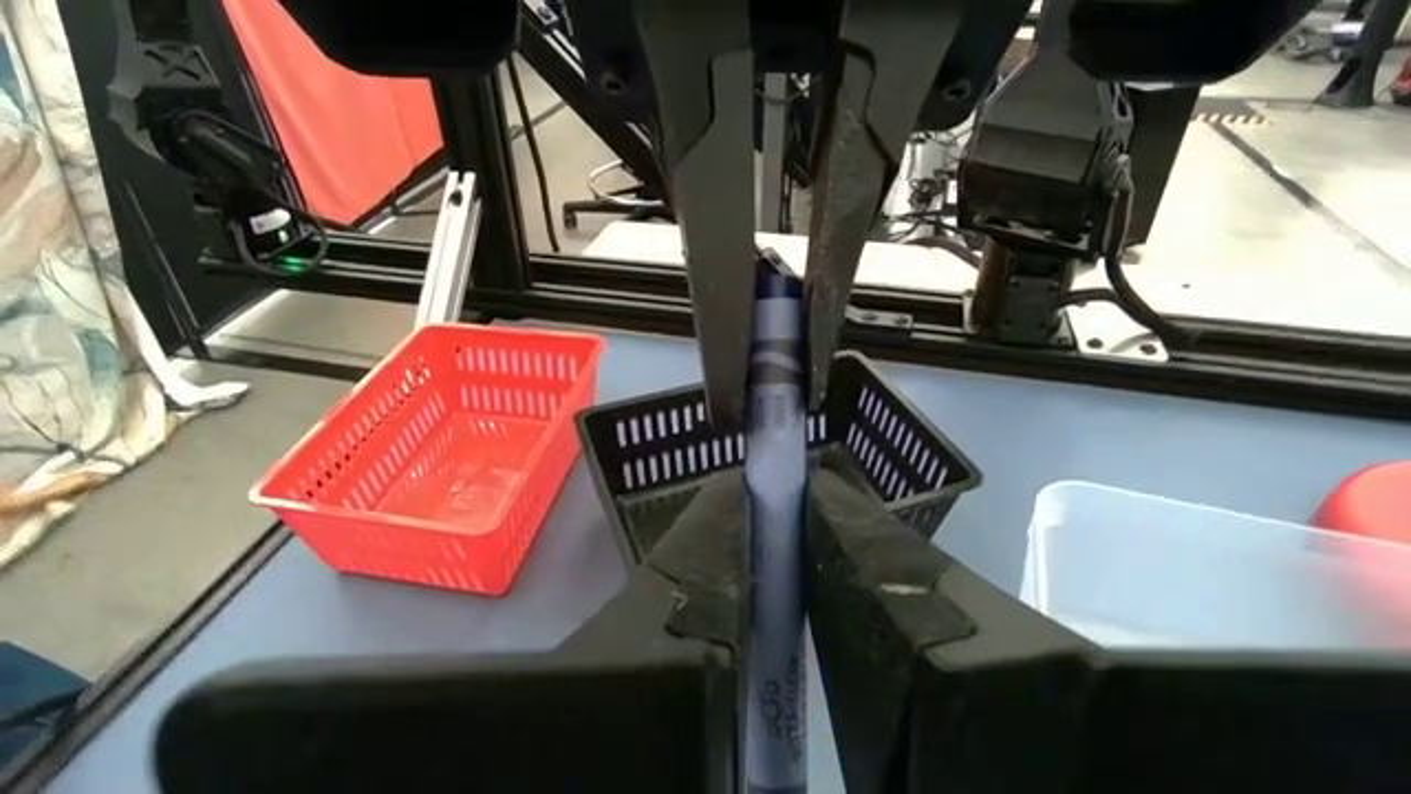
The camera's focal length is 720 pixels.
Prompt: If the photo were mistakenly rotated 180 degrees and then flipped top-to-bottom, which side of centre would the red basket at (x=413, y=486) be on, right or left?
Response: right

Prompt: Would panning the wrist camera slightly left bring the red basket at (x=413, y=486) nearer the image centre?
Response: yes

